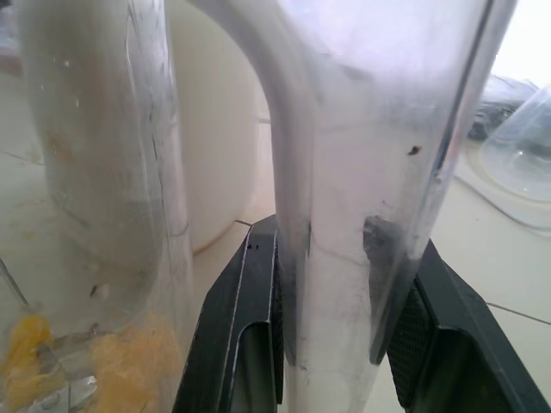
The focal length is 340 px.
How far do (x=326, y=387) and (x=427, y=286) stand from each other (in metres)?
0.035

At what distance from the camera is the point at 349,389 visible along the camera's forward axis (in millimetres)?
80

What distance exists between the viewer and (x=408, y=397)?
0.217ft

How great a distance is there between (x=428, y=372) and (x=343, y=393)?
26 mm

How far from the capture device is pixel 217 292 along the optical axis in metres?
0.065

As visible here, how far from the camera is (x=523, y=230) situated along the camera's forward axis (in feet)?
1.018

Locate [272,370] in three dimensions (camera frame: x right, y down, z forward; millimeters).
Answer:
(0, 32, 65)

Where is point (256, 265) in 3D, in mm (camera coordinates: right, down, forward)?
(-3, 12, 69)

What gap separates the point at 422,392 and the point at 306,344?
0.078ft

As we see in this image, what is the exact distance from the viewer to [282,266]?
70 millimetres

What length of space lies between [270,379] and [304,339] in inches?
0.45

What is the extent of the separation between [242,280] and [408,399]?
4.0cm

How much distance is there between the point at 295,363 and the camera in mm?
76

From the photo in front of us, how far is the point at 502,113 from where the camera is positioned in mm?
378

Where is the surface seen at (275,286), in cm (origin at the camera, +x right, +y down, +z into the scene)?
(0.1, 1.6, 6.6)

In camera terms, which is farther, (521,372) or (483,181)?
(483,181)

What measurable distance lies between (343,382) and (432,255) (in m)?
0.035

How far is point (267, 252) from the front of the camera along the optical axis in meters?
0.072

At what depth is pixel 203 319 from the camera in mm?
61
